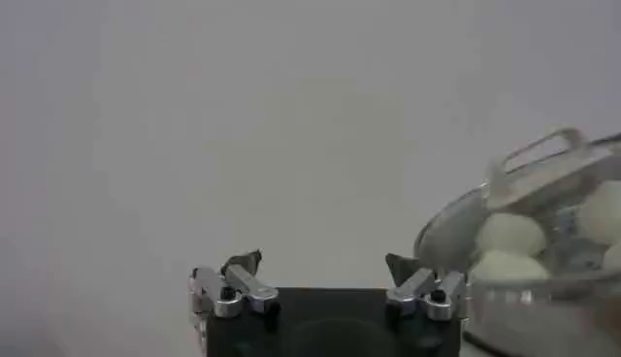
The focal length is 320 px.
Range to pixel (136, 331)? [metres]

0.658 metres

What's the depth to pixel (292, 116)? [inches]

23.9 inches

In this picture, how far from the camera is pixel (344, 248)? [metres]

0.619 metres

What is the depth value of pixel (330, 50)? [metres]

0.601 metres

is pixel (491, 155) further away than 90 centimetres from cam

No

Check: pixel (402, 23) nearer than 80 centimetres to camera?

Yes

